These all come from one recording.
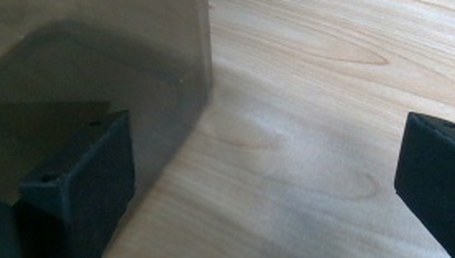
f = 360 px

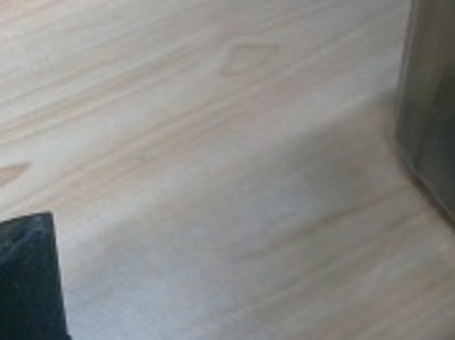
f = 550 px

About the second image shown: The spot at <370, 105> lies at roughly 7 in from the camera.
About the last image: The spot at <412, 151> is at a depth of 6 in.
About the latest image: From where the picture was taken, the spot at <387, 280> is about 5 in away.
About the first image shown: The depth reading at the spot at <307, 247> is 5 in.
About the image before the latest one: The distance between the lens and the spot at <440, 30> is 7 in.
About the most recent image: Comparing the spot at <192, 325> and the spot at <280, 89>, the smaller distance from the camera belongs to the spot at <192, 325>.
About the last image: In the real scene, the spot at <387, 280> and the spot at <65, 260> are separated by 3 in, point to point.
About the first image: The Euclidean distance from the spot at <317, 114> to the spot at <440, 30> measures 3 in.
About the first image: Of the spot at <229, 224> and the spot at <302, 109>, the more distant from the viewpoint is the spot at <302, 109>.
